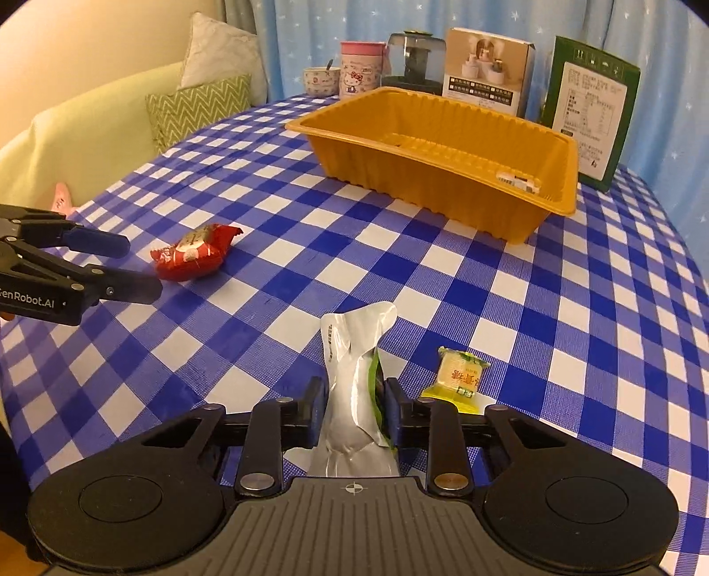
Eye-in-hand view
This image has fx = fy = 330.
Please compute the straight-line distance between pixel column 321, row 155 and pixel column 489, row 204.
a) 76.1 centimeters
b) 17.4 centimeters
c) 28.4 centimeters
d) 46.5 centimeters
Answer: b)
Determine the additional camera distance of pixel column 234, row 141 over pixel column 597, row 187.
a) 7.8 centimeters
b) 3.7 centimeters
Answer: a)
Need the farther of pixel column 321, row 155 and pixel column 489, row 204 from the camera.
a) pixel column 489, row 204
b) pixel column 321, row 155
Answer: b)
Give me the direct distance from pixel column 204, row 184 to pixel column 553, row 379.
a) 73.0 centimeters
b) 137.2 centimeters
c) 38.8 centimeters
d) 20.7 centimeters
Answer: c)
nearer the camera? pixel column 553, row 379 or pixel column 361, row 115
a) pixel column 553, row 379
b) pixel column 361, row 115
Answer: a)
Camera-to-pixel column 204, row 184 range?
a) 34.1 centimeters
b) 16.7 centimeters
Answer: a)
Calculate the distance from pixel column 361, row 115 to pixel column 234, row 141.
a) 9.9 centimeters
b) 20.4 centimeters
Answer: b)
